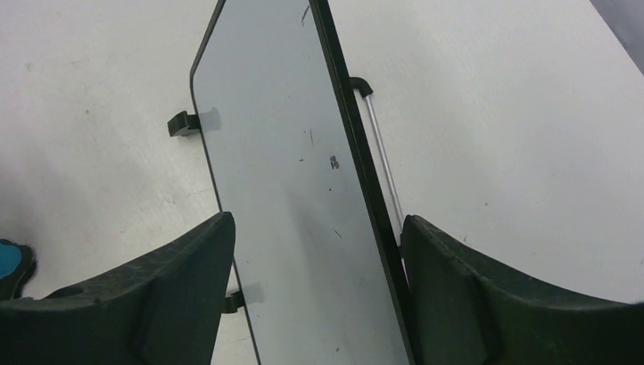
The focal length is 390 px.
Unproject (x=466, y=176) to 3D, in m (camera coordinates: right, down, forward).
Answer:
(0.122, -0.005, 0.326)

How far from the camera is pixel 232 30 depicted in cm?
21.3

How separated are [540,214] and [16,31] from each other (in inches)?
19.55

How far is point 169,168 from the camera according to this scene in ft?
1.118

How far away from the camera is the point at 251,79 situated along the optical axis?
202 mm

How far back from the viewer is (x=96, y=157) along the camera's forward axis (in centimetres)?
34.5

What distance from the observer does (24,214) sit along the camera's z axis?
347 mm

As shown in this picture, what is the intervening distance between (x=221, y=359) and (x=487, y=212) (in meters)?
0.256

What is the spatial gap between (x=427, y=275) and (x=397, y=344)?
0.105ft

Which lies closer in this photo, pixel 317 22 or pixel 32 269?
pixel 317 22

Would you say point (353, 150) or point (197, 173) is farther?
point (197, 173)

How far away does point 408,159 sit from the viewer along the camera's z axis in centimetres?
32.9

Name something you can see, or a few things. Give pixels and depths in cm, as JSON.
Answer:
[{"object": "black foot clip", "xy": [183, 123], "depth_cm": 31.5}, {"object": "board", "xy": [298, 183], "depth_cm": 17.5}]

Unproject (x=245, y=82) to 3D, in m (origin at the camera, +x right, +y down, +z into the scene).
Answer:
(-0.041, -0.055, 0.210)

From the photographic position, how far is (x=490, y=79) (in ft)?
1.072

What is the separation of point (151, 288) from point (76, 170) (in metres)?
0.326

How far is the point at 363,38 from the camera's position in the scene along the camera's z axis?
33.5 centimetres

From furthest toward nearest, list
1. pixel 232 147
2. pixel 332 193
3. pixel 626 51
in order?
1. pixel 626 51
2. pixel 232 147
3. pixel 332 193
